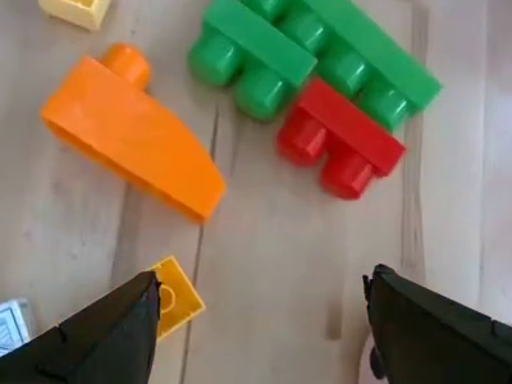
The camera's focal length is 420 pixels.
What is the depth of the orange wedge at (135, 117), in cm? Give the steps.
True size ≈ 8.4 cm
Opposite edges: (68, 75), (218, 169)
Size in the image = √((218 - 68)² + (169 - 75)²) = 177 px
Depth = focal length × true size / size in the image = 420 × 8.4 / 177 = 19.9 cm
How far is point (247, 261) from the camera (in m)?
0.23
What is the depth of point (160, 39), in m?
0.24
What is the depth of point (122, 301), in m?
0.09
